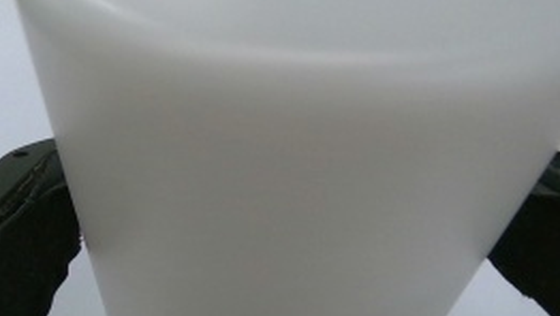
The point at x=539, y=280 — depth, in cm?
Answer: About 8.4 cm
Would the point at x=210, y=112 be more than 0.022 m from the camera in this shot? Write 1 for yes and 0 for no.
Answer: 1
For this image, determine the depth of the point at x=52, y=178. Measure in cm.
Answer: About 7.9 cm
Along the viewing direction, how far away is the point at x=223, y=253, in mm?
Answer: About 55 mm
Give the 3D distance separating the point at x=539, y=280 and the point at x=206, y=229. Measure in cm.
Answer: About 6.2 cm
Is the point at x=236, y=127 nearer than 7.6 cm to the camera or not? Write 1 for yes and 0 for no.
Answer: 1
